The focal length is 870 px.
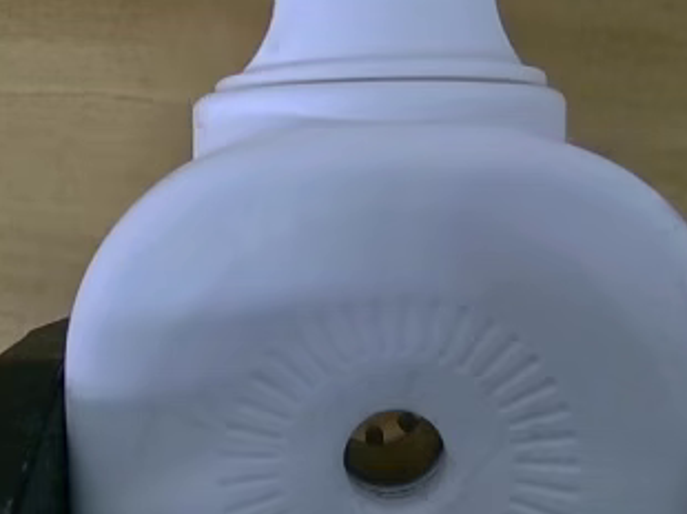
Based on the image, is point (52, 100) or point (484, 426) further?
point (52, 100)

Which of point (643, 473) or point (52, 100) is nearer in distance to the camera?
point (643, 473)

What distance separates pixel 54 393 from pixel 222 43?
58 millimetres

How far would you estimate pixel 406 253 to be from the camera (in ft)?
0.227

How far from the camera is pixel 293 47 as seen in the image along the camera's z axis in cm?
7.8

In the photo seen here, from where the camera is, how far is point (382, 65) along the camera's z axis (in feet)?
0.244

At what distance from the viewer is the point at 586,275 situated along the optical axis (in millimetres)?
70

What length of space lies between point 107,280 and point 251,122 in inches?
0.76

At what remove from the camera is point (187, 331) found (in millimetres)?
69

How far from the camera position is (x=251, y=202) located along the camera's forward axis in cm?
7.0

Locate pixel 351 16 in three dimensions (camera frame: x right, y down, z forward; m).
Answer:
(0.001, -0.021, 0.076)

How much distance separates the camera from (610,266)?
2.79 inches

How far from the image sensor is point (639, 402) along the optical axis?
0.072 metres

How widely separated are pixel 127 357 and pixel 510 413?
31mm

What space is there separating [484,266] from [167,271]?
2.5 centimetres

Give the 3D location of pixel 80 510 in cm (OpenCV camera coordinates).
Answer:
(-2.2, 2.2, 7.3)

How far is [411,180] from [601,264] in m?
0.017

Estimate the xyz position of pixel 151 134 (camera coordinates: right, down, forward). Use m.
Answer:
(-0.026, -0.017, 0.116)

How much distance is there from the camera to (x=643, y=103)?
11.5cm
